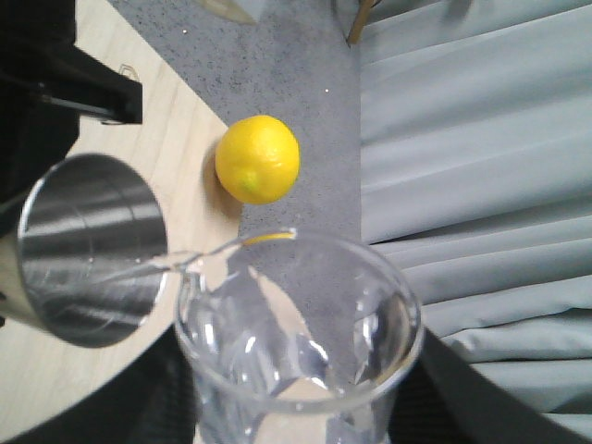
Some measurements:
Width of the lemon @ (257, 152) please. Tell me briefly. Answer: Probably around 2.5 in.
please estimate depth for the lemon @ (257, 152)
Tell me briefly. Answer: It's roughly 12.7 in from the lens.
